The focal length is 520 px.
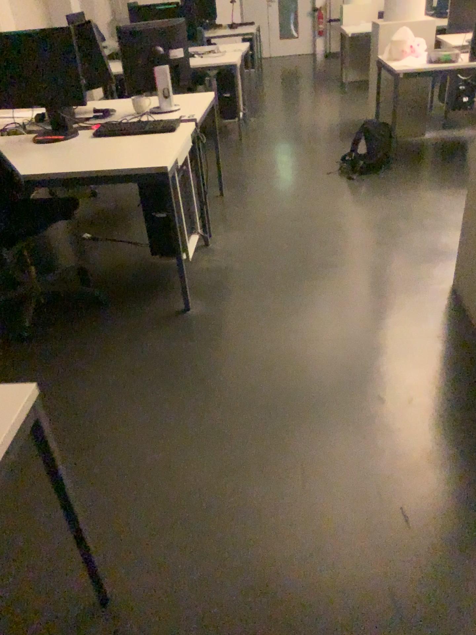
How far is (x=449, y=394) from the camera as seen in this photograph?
1.95 meters

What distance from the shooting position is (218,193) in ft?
13.1

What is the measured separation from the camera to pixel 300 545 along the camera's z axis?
4.88 feet

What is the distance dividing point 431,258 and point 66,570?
2329 mm

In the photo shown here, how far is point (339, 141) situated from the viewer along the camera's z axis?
4988mm

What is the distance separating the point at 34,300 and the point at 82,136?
3.06 feet

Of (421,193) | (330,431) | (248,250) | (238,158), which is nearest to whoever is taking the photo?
(330,431)

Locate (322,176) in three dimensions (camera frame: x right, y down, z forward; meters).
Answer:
(0.68, -1.07, 4.17)

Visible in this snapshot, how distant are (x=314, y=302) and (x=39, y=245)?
187cm

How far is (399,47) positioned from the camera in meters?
4.12

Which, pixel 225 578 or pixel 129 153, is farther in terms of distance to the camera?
pixel 129 153

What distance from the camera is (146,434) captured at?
1.91 m

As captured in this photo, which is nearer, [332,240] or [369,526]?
[369,526]

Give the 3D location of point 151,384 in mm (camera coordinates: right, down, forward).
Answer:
(-354, 305, 2156)

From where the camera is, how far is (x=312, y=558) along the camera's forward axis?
1.45 m

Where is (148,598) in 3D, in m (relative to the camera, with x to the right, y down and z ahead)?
(-0.24, 0.77, 1.39)

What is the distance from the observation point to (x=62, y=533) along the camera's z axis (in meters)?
1.60

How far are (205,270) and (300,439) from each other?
1.41 metres

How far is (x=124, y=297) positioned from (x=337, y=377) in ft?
4.21

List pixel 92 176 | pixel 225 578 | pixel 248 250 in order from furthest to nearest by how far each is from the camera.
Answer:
pixel 248 250 → pixel 92 176 → pixel 225 578

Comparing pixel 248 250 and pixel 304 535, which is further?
pixel 248 250

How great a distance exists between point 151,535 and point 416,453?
0.89 metres

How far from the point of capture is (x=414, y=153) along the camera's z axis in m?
4.48
